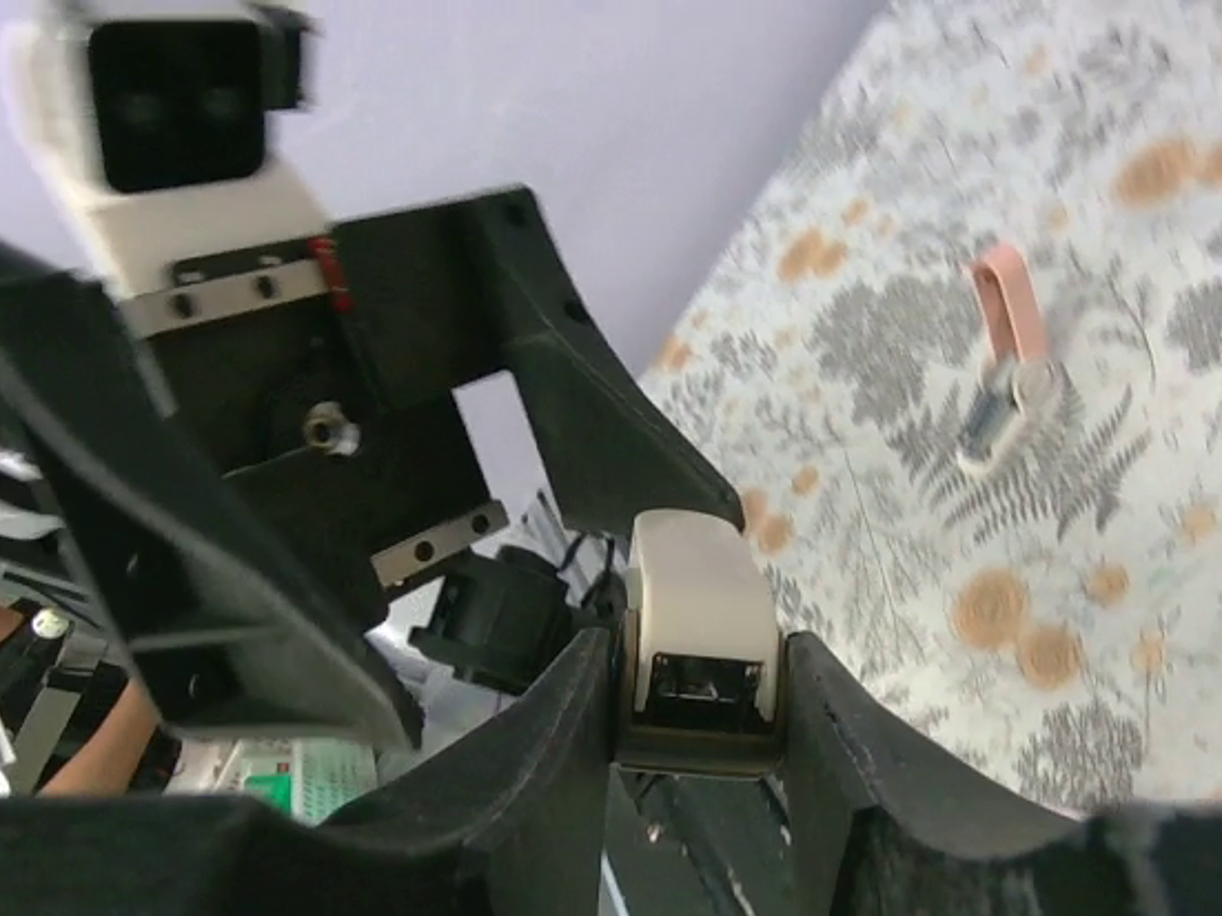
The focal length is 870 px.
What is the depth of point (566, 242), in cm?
77.3
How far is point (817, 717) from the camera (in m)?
0.10
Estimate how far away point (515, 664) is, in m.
0.52
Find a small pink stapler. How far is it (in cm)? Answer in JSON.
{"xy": [1019, 378], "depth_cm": 42.2}
